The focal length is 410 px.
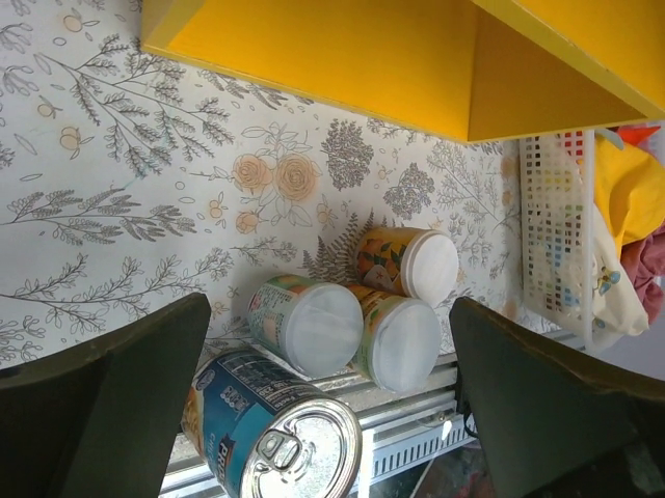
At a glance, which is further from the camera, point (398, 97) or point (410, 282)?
point (398, 97)

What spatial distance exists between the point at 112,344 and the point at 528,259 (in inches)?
21.88

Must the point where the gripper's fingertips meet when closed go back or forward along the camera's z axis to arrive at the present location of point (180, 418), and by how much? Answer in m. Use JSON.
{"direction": "back", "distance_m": 0.023}

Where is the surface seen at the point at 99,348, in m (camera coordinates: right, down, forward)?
(-0.055, 0.022, 0.093)

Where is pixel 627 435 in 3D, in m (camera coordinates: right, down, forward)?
(0.042, 0.026, 0.058)

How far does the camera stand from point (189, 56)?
0.875 ft

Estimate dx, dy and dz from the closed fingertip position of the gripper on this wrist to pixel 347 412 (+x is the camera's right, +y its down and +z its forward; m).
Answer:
(0.012, 0.082, 0.105)

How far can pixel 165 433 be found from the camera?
11.5cm

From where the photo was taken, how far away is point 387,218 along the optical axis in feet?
1.332

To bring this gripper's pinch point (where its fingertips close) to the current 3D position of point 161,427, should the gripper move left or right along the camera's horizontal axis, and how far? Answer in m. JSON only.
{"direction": "left", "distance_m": 0.045}

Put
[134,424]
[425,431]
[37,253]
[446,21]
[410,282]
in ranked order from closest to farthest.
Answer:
[134,424] → [37,253] → [410,282] → [446,21] → [425,431]

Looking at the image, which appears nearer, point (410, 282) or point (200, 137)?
point (200, 137)

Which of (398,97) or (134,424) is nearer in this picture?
(134,424)

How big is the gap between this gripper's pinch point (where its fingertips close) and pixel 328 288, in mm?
136

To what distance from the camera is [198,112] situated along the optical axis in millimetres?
286

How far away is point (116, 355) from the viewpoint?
91mm

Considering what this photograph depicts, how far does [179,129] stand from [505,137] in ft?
1.040

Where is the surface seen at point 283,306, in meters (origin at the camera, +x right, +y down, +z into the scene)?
(-0.036, 0.037, 0.284)

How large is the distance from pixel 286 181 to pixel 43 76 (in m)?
0.170

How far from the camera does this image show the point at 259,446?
219mm

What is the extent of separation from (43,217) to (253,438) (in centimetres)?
18.0

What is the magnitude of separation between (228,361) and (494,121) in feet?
1.156

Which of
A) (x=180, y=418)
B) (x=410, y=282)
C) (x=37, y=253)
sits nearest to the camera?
(x=180, y=418)

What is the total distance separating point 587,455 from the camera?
67mm

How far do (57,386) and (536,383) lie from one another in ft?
0.306

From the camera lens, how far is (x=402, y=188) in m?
0.415

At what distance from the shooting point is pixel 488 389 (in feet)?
0.364
